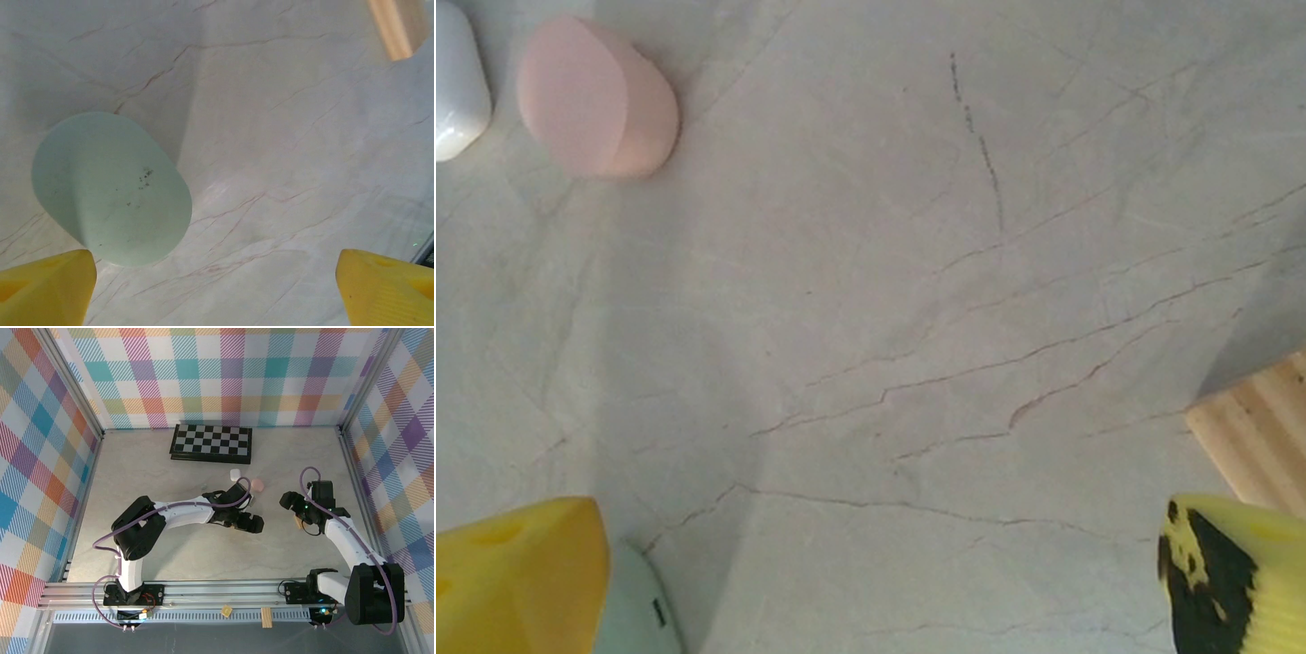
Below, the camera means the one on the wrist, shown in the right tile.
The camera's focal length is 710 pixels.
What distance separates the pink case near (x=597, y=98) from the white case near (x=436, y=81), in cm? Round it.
10 centimetres
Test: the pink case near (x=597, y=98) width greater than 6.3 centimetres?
no
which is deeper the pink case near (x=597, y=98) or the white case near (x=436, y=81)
the white case
